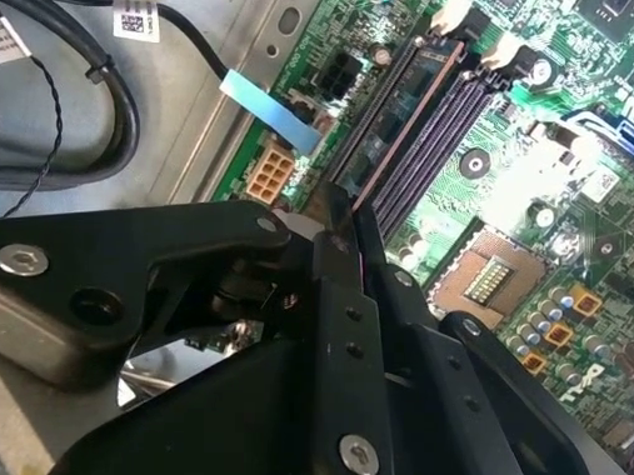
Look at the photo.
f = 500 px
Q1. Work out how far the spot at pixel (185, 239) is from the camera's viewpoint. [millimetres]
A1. ~92 mm

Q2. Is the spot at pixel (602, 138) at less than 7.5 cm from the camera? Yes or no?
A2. no

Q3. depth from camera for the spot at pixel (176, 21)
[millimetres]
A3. ~158 mm

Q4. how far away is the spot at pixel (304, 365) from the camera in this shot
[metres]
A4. ~0.082 m

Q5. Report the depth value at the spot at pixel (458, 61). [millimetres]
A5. ~162 mm

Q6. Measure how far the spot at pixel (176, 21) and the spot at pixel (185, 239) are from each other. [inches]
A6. ~3.9 in

